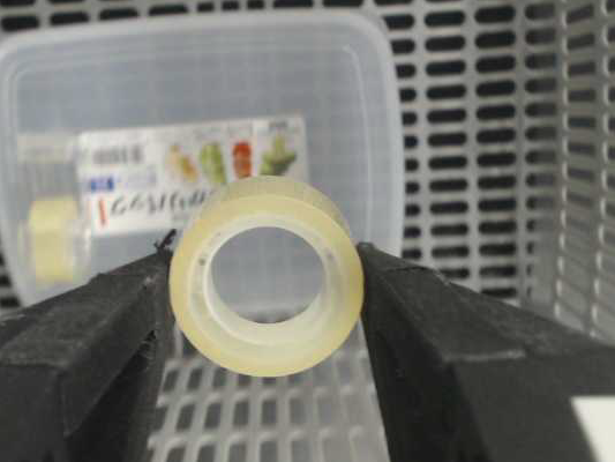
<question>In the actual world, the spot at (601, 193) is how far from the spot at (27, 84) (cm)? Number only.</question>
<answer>30.2</answer>
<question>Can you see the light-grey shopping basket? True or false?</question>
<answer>true</answer>
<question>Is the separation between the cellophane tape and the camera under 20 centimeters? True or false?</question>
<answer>false</answer>
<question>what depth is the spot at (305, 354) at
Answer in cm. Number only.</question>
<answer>16.1</answer>
